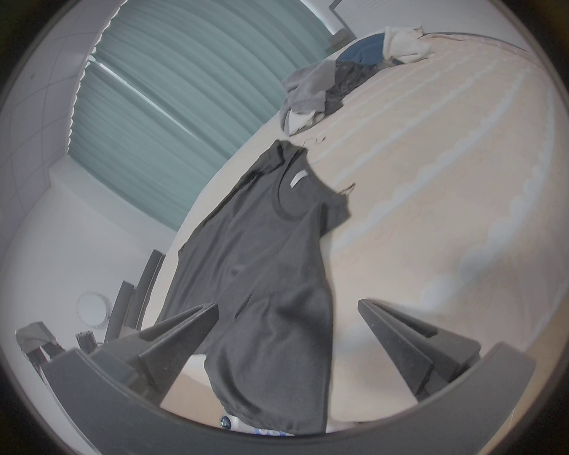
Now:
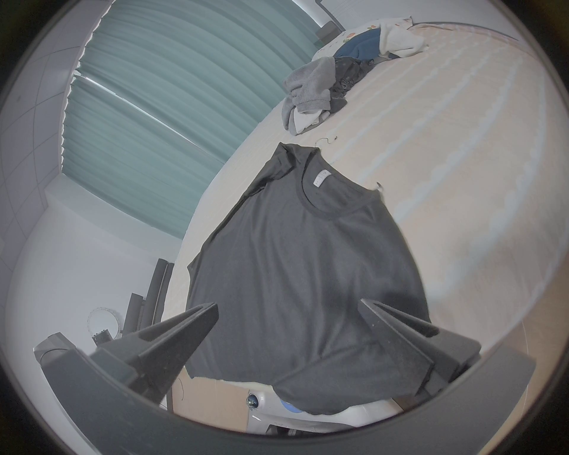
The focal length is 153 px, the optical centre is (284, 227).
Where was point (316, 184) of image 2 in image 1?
[292, 184]
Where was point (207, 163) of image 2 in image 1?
[209, 160]
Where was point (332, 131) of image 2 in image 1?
[322, 132]
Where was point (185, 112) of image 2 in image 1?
[192, 107]
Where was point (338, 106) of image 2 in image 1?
[333, 108]
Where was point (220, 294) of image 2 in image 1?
[193, 288]
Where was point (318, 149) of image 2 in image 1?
[305, 149]
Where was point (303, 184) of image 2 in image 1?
[281, 184]
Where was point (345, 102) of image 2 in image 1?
[341, 105]
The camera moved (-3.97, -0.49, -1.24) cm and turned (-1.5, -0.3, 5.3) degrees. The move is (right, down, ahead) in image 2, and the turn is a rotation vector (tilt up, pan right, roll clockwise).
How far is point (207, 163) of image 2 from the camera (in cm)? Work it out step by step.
Match in image 1: (209, 160)
Lens distortion: too large to triangulate
Depth ≈ 156.4 cm
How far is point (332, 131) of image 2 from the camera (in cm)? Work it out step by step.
Match in image 1: (322, 132)
Lens distortion: too large to triangulate
Depth ≈ 28.2 cm
